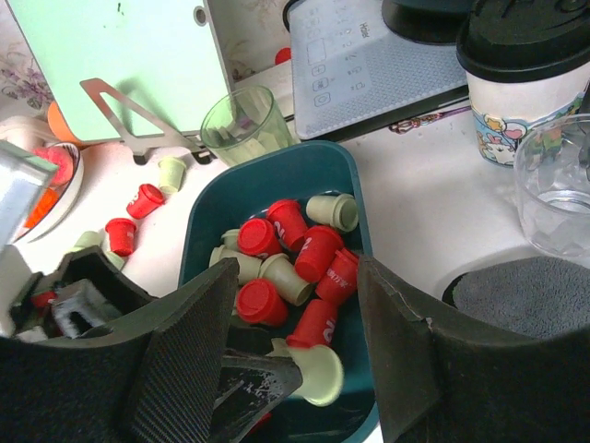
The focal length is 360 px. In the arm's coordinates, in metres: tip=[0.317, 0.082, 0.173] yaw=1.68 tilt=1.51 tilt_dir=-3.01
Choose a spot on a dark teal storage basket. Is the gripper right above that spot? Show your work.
Dark teal storage basket: pixel (301, 171)
Spot straight below the gripper: (383, 364)
Gap right in the picture ≈ -0.044 m
Gap up in the picture ≈ 0.175 m
Picture right, in the arm's axes = (cos(yaw), sin(yaw)) = (cos(1.68), sin(1.68)) = (-0.109, 0.994)
Picture up, in the arm's axes = (-sin(yaw), cos(yaw)) = (-0.994, -0.109)
Move = gap right × picture right + gap up × picture up = -0.044 × (-0.109, 0.994) + 0.175 × (-0.994, -0.109) = (-0.169, -0.063) m
New position = tip + move = (0.317, 0.082) + (-0.169, -0.063) = (0.148, 0.019) m
Distance to move = √((-0.169)² + (-0.063)²) = 0.180 m
Lined up (within 0.02 m)? 0.180 ≥ 0.02, so no
